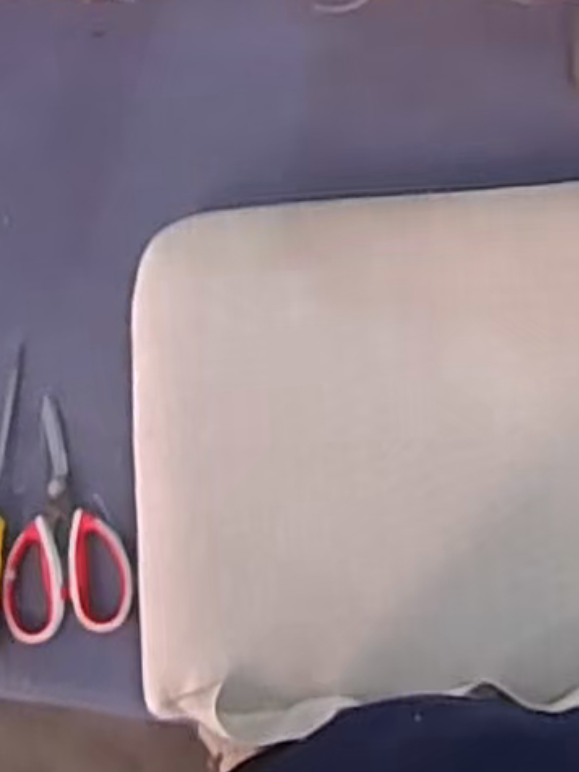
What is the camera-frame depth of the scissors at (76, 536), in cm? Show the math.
Edges: (46, 394), (46, 643)
True size parallel to the image plane ≈ 19.9 cm
Size in the image = 643 - 394 = 249 px
Focal length ≈ 1100 px
Distance = focal length × true size / size in the image = 1100 × 19.9 / 249 = 87.9 cm
